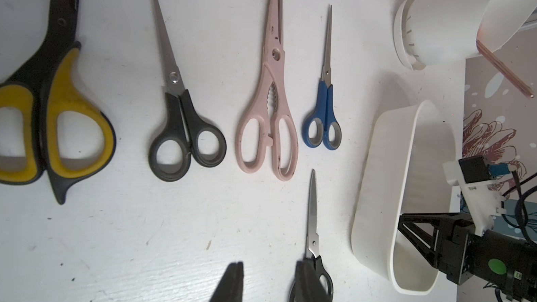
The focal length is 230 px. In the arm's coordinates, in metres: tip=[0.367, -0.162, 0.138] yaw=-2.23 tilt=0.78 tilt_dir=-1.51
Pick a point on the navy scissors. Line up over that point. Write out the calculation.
Navy scissors: pixel (323, 117)
Where the gripper would land: (184, 207)
Error right in the picture ≈ 0.161 m
Error up in the picture ≈ 0.081 m
Picture right, in the arm's axes = (cos(yaw), sin(yaw)) = (cos(-2.23), sin(-2.23)) = (-0.612, -0.790)
Picture up, in the arm's axes = (-sin(yaw), cos(yaw)) = (0.790, -0.612)
Move = error right × picture right + error up × picture up = 0.161 × (-0.612, -0.790) + 0.081 × (0.790, -0.612) = (-0.035, -0.177) m
Target = tip + move = (0.367, -0.162) + (-0.035, -0.177) = (0.332, -0.339) m
Length of the move = √((-0.035)² + (-0.177)²) = 0.180 m
Lined up to begin with (within 0.02 m)? 0.180 ≥ 0.02, so no
